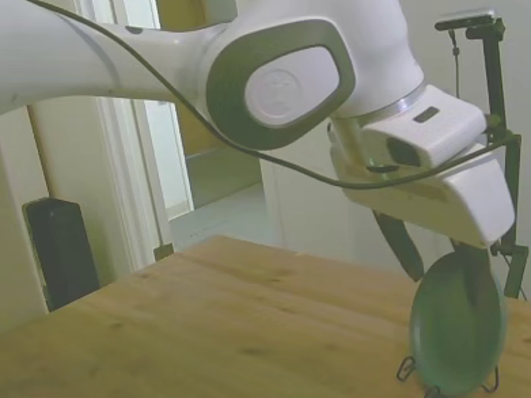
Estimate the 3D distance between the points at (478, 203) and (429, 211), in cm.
5.9
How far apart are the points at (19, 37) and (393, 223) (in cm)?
36.6
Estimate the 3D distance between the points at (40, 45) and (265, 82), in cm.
16.8
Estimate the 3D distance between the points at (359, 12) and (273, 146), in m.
0.115
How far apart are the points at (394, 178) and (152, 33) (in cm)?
24.6
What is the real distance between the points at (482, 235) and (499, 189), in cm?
3.7
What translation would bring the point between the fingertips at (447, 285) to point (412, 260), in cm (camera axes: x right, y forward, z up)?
-3.0, 2.6, 2.2
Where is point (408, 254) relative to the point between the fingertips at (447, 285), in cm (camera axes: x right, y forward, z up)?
-3.5, 2.2, 2.8
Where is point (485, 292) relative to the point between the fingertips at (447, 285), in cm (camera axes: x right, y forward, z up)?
2.2, -4.6, 0.3
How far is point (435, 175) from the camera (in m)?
0.401
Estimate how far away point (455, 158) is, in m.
0.400
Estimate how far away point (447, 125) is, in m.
0.396
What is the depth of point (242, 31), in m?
0.378
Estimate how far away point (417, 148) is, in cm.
39.0
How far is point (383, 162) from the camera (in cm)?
43.1
